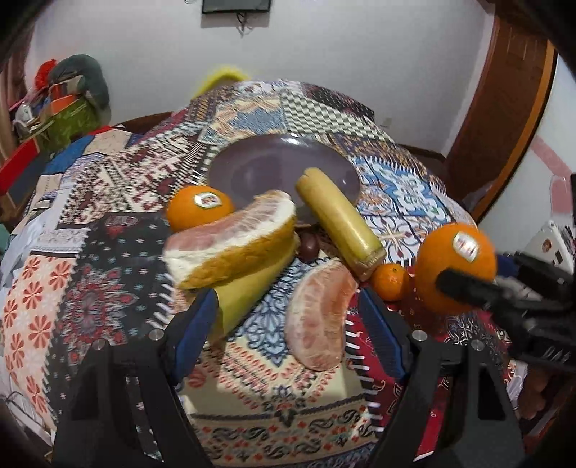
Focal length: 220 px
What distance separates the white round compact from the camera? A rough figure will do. Not in frame
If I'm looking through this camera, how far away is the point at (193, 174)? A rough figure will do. 0.26 metres
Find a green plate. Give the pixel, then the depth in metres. Green plate not found
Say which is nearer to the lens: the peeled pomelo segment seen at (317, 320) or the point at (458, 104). The peeled pomelo segment seen at (317, 320)
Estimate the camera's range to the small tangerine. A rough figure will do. 0.16 metres
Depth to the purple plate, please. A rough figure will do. 0.30 metres
